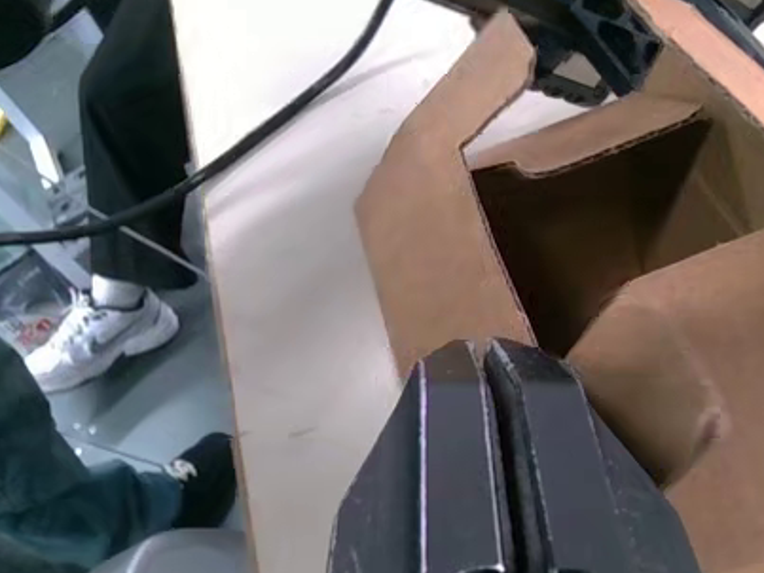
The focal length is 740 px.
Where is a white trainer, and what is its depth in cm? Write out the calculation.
Location: (95, 336)
Opposite edges: (79, 293), (113, 365)
Size in pixels = √((113 - 79)² + (365 - 293)²) = 80 px
Physical size ≈ 14.1 cm
Distance = focal length · physical size / size in pixels = 740 · 14.1 / 80 = 130.4 cm
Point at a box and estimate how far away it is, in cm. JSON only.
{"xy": [755, 323], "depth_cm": 9.6}
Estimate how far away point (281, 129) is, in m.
0.316
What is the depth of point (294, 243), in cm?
27.3
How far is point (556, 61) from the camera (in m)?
0.191
